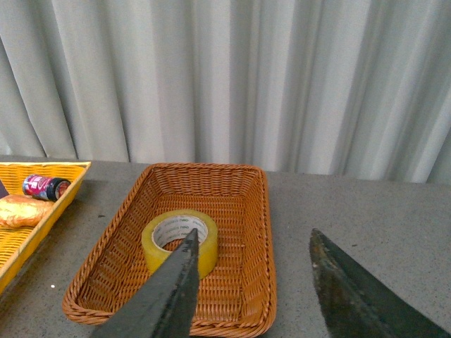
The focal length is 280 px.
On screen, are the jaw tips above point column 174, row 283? Yes.
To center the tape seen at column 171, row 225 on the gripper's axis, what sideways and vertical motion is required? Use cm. Move 9.5cm left and 22.6cm down.
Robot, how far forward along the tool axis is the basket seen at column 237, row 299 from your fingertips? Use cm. It's 16.4cm.
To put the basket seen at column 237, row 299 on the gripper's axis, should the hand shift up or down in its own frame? The gripper should go down.
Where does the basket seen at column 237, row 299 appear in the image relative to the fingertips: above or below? In the image, the basket seen at column 237, row 299 is below the fingertips.
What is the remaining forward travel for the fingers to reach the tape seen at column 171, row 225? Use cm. 26.7cm or so.
